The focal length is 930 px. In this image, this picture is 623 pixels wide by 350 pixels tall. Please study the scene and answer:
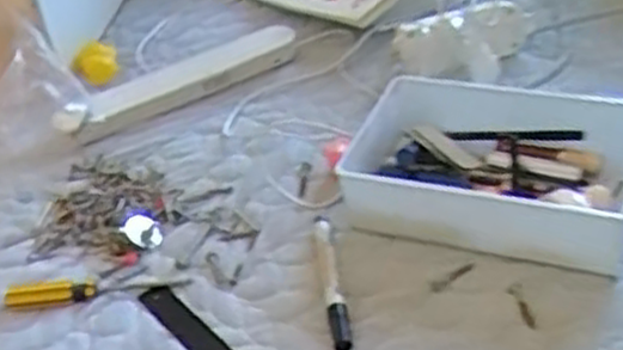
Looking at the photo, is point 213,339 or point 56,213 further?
point 56,213

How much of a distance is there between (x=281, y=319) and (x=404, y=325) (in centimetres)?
9.3

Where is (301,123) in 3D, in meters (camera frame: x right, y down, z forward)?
(-0.009, -0.047, 0.857)

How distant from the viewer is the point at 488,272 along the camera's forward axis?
0.691 meters

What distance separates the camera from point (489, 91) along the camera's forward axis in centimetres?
76.8

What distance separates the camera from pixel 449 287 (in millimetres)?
671

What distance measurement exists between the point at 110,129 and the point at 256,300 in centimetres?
27.9

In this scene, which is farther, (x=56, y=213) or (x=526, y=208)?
(x=56, y=213)

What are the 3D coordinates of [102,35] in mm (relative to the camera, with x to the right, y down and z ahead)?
(-230, -154, 1041)

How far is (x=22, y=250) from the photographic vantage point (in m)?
0.780

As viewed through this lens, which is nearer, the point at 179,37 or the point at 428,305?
the point at 428,305

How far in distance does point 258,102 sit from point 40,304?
28.4 cm

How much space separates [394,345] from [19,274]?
12.28 inches

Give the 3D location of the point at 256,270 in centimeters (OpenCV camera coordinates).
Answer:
(-4.3, 7.4, 72.9)

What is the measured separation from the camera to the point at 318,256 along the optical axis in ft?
2.360

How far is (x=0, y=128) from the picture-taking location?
2.855 ft

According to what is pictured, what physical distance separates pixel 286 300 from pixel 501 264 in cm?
16.3

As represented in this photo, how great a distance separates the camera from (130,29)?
1.008 m

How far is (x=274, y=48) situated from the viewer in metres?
0.977

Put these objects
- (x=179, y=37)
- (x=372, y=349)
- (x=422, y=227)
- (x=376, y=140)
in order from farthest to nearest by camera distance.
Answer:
1. (x=179, y=37)
2. (x=376, y=140)
3. (x=422, y=227)
4. (x=372, y=349)

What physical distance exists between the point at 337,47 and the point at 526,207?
33.5 cm

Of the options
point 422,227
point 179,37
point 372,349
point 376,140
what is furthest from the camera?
point 179,37

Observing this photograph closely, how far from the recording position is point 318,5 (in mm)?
973
